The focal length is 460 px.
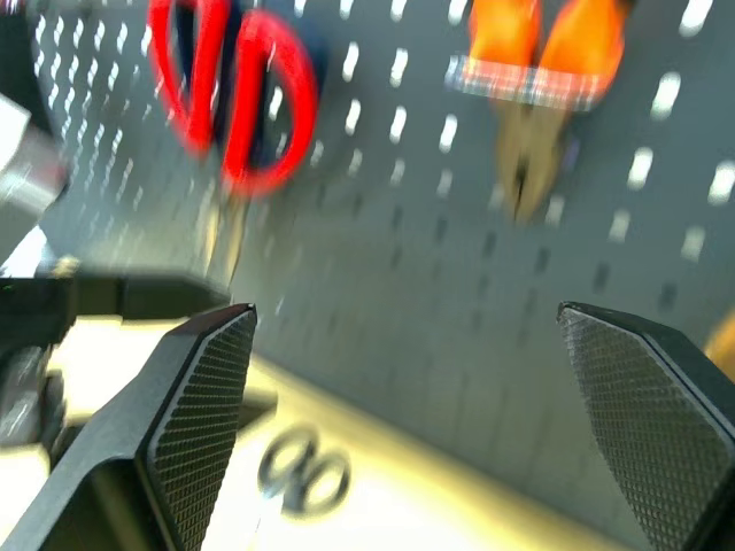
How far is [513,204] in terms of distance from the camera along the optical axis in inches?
6.91

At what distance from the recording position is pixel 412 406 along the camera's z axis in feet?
0.879

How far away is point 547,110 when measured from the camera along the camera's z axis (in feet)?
0.495

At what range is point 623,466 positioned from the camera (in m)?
0.080

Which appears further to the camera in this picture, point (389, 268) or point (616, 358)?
point (389, 268)

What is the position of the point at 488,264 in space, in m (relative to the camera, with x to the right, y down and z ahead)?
(0.054, -0.005, 0.193)

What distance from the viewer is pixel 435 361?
0.239 metres

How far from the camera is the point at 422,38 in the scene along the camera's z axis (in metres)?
0.170

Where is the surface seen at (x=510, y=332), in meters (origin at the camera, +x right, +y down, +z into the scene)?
(0.067, 0.026, 0.206)

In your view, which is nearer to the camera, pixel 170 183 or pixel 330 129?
pixel 330 129

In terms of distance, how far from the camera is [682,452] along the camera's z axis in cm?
6.5

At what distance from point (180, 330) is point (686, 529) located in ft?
0.283

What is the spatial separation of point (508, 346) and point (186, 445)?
17.2 centimetres

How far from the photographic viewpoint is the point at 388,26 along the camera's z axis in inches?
6.92

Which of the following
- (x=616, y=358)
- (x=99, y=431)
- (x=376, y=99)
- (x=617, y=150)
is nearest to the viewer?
(x=99, y=431)

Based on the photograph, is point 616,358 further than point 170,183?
No

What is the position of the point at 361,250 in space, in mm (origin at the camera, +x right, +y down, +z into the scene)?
(-1, -13, 232)

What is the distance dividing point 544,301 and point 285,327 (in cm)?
17.0

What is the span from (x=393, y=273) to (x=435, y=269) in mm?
24

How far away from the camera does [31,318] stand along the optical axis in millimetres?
145

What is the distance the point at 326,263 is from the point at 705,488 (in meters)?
0.203

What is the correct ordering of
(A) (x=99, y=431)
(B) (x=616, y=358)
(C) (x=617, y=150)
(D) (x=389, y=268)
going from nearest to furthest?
(A) (x=99, y=431) → (B) (x=616, y=358) → (C) (x=617, y=150) → (D) (x=389, y=268)

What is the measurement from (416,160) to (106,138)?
243 mm
